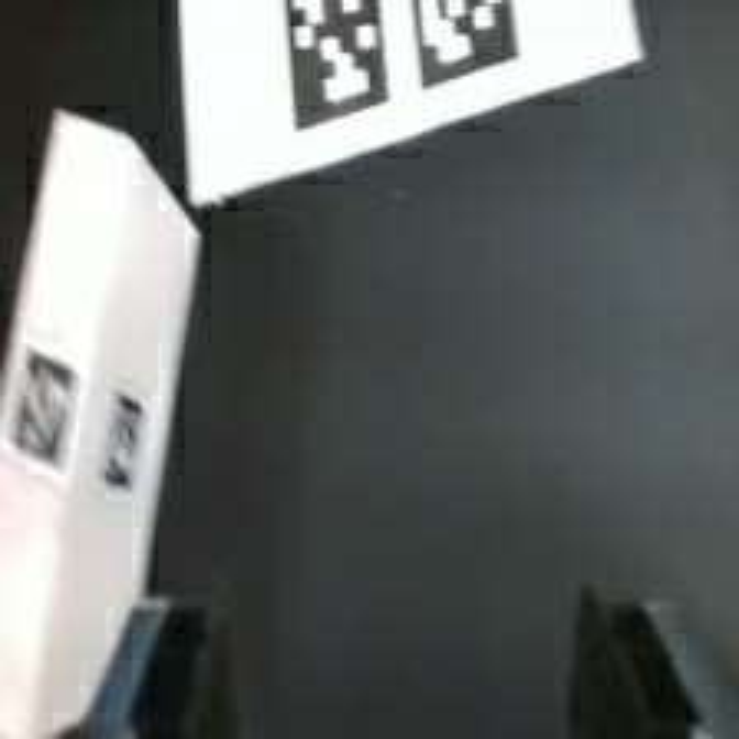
[request] depth from camera for the surface at (668, 107)
Reply in plain English.
[reply] The surface at (668, 107) sits about 22.9 cm away.
[request] depth from camera for the surface at (714, 163)
Reply in plain English.
[reply] The surface at (714, 163) sits about 22.4 cm away.
[request] depth from camera for the surface at (681, 595)
Reply in plain English.
[reply] The surface at (681, 595) sits about 20.5 cm away.
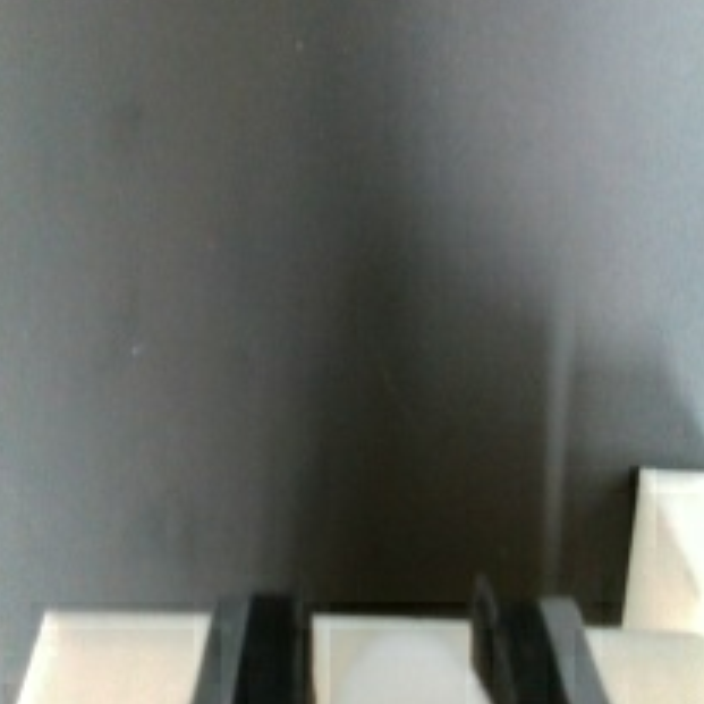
[request] depth from camera for the surface at (137, 93)
Reply in plain English.
[reply] The surface at (137, 93) sits about 12.1 cm away.
[request] depth from camera for the surface at (627, 205)
Reply in plain English.
[reply] The surface at (627, 205) sits about 11.7 cm away.
[request] depth from camera for the surface at (32, 175)
Reply in plain English.
[reply] The surface at (32, 175) sits about 12.7 cm away.
